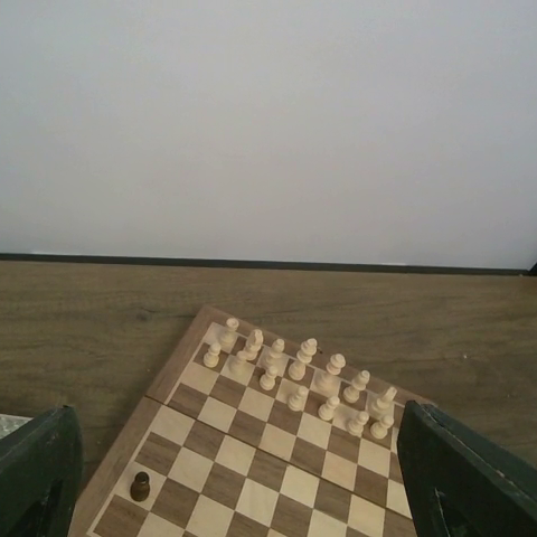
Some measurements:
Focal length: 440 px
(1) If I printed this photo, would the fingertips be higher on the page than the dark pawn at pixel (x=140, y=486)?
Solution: yes
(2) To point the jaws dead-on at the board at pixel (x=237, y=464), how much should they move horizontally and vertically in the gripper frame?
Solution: 0.1 centimeters to the left; 24.2 centimeters down
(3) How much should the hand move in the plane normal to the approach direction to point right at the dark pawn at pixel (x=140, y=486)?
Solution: 7.5 centimeters to the left; 21.5 centimeters down
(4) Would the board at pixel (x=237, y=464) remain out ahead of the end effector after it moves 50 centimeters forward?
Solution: no
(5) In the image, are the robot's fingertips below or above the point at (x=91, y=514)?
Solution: above
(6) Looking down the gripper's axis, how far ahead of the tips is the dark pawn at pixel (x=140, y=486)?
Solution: 16.0 centimeters
